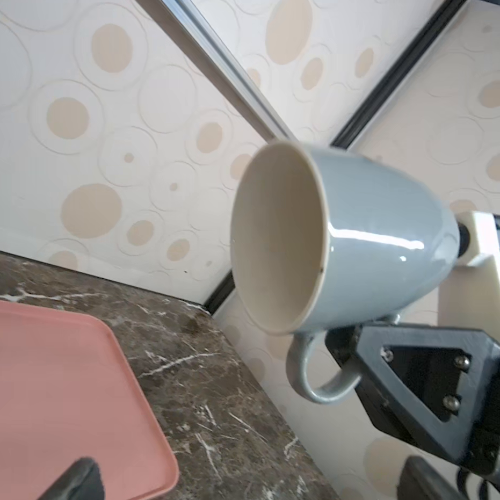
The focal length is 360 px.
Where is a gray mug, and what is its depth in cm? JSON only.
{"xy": [343, 234], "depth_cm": 13.3}
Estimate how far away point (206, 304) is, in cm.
100.2
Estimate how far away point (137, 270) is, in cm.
78.4
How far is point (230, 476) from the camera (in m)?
0.511
